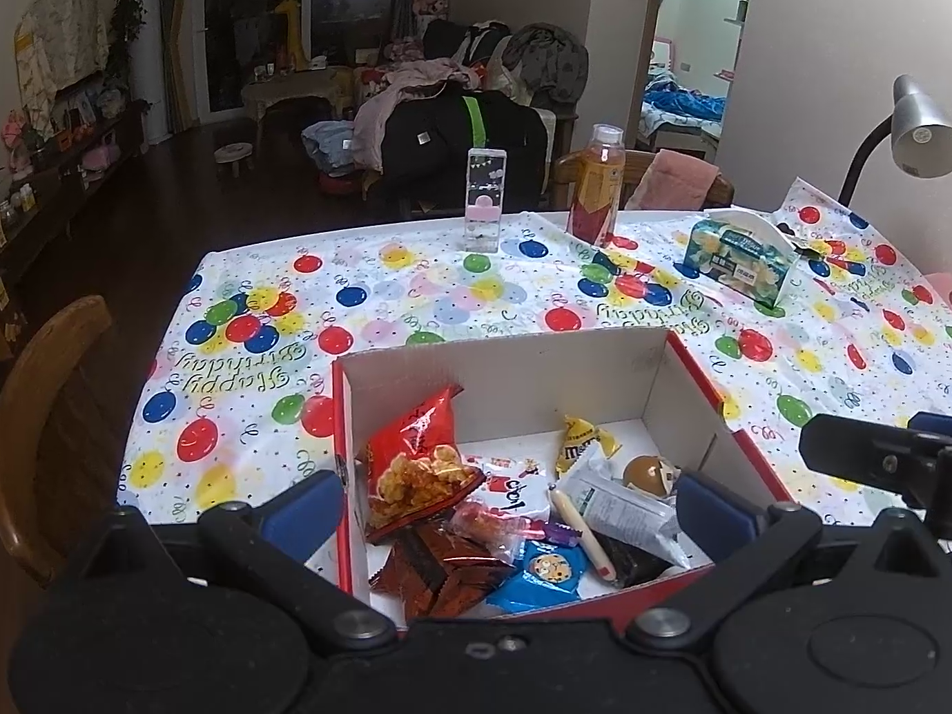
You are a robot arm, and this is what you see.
Which is closer to where the photo was taken from, the tissue box at (740,257) or the orange-red chip bag?
The orange-red chip bag.

open gripper how much for the bottle at (594,201)?
Approximately 6.4 cm.

From where this photo was taken, how far away is the bottle at (594,201)?
Approximately 70.7 cm.

